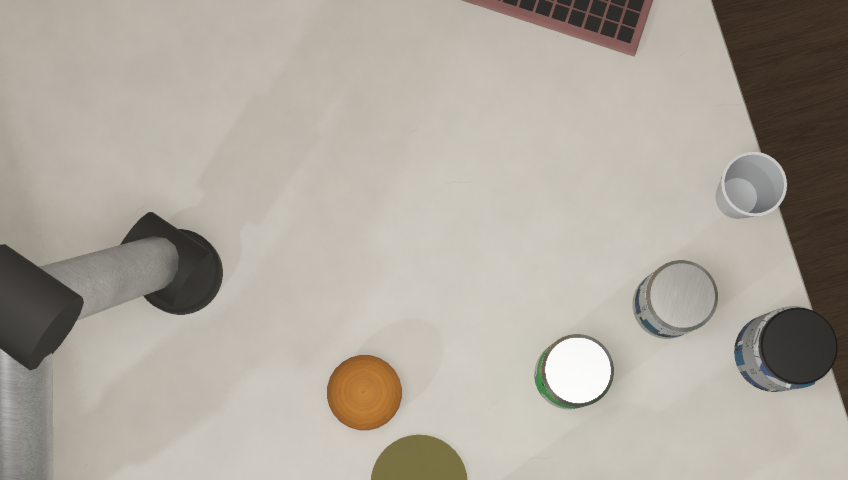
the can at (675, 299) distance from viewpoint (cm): 155
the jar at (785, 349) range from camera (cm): 153
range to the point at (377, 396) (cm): 158
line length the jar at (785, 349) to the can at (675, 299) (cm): 12
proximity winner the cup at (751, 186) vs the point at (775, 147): cup at (751, 186)
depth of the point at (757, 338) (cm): 155
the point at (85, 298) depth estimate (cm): 126
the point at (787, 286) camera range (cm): 167
